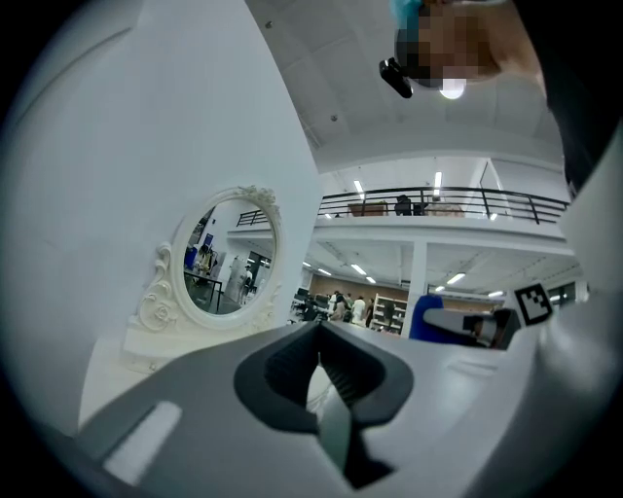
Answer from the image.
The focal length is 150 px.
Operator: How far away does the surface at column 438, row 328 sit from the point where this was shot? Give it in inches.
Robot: 6.0 inches
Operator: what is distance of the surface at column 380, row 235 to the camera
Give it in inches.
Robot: 107.9 inches
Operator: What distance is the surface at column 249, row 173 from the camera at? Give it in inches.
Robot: 24.6 inches
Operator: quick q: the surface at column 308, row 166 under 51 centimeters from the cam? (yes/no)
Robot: no
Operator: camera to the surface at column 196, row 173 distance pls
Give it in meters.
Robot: 0.428 meters
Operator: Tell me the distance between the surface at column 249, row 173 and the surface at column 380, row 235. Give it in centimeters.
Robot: 263.6 centimeters
